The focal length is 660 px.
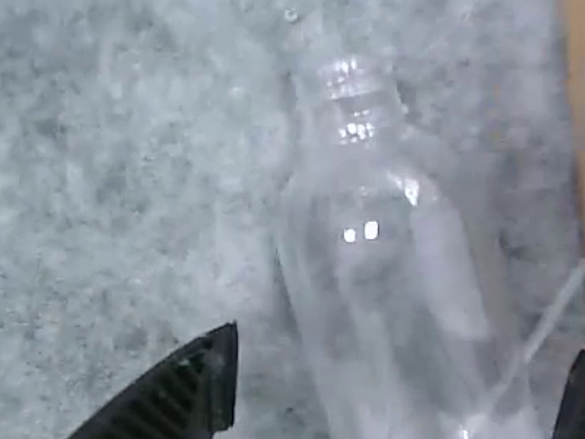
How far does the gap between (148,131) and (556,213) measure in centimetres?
10.1

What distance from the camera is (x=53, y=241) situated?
0.460ft

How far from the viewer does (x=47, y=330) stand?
14.6cm

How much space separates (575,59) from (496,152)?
26mm

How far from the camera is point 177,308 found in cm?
15.1

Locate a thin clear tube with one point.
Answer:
(489, 397)

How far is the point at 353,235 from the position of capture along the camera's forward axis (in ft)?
0.498

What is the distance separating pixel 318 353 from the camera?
0.520 feet

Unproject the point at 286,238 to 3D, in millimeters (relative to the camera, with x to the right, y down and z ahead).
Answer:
(-1, 4, 150)

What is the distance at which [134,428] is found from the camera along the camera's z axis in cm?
10.3

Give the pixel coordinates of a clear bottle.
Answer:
[393, 286]

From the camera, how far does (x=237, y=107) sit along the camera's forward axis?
0.464 feet

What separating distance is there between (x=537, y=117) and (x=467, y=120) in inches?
0.70

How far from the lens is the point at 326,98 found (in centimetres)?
14.5

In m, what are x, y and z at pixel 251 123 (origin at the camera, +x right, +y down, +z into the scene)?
(-0.009, -0.021, 0.143)

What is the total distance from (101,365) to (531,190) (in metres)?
0.110
